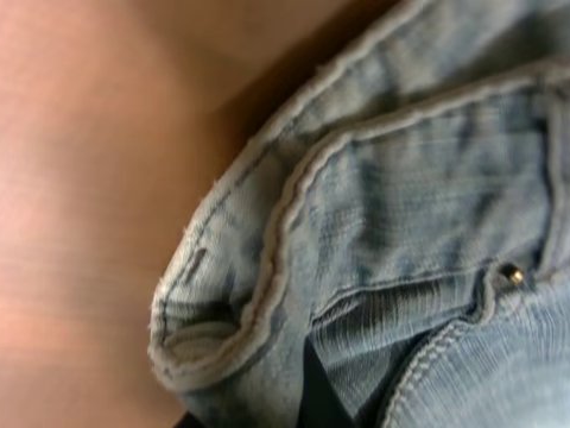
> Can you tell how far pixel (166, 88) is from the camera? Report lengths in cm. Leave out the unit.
6.4
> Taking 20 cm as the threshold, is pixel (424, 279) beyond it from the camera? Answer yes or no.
No.
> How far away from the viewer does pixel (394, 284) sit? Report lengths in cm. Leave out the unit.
11.2
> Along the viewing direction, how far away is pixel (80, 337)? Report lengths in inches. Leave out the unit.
3.5
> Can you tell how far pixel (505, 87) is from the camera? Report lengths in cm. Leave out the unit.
9.6
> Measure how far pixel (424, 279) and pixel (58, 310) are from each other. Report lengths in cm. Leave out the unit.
9.6
